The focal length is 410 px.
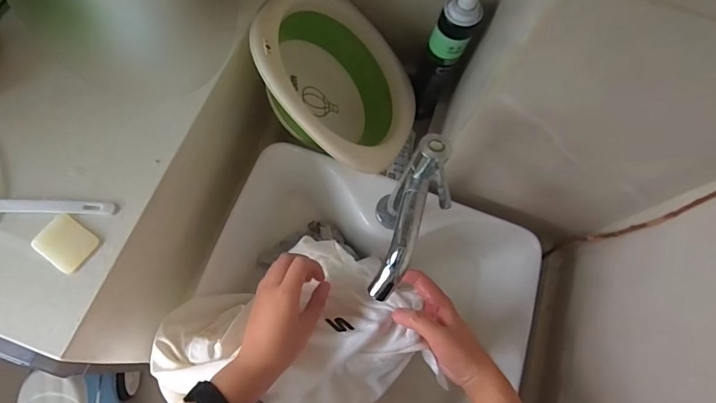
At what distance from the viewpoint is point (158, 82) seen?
1.478ft

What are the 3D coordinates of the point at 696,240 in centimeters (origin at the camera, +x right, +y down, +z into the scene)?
(30.2, 3.6, 40.7)

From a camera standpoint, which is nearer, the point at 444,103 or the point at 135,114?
the point at 135,114

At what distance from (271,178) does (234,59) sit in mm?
154

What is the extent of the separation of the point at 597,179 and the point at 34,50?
0.669m

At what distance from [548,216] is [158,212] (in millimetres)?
484

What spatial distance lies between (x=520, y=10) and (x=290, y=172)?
1.136ft

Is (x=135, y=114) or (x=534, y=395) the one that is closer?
(x=135, y=114)

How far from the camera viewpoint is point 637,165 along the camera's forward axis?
471 mm

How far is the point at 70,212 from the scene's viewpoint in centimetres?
37.2

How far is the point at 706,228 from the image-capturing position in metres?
0.402

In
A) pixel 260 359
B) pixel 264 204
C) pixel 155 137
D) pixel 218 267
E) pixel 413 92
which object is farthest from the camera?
pixel 413 92

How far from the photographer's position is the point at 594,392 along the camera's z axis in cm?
45.8

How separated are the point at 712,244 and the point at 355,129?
0.435 meters

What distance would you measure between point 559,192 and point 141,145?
0.496 meters

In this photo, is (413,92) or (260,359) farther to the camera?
(413,92)

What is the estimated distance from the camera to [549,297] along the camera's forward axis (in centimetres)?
59.4

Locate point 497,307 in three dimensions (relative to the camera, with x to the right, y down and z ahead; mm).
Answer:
(178, 138, 554)

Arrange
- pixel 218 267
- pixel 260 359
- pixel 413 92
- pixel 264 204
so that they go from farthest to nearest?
1. pixel 413 92
2. pixel 264 204
3. pixel 218 267
4. pixel 260 359

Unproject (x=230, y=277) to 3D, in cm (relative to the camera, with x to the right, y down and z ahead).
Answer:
(-16.6, 9.8, 51.4)

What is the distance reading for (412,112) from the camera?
637mm

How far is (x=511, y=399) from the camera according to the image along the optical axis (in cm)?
38.1

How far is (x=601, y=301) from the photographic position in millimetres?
493
